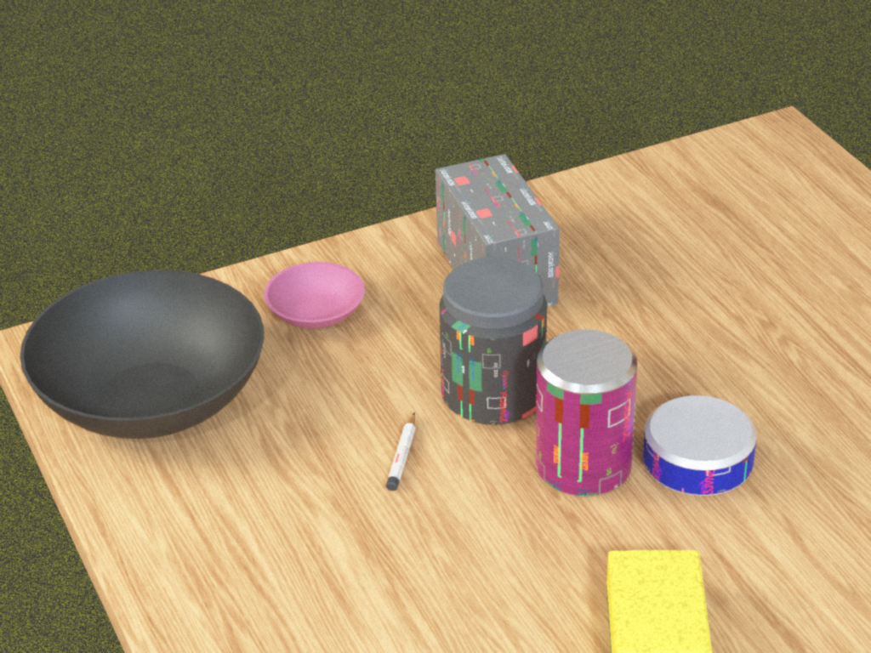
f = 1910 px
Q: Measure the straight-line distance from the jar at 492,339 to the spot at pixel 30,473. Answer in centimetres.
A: ~120 cm
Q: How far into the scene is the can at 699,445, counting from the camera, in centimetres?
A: ~144 cm
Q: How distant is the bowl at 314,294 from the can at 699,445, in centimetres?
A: ~39 cm
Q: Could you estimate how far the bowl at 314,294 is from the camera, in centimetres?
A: ~166 cm
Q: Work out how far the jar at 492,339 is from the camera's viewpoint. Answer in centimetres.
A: ~146 cm
